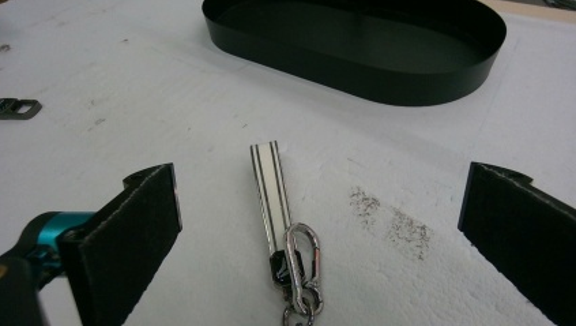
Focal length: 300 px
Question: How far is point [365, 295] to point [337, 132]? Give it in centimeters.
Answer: 11.2 centimeters

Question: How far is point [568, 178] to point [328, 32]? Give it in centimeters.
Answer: 23.2 centimeters

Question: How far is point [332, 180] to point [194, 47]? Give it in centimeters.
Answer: 22.4 centimeters

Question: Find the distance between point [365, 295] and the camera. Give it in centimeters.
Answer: 14.2 centimeters

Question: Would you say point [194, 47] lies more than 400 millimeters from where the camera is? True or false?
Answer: false

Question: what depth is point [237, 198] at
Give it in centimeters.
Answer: 18.4 centimeters

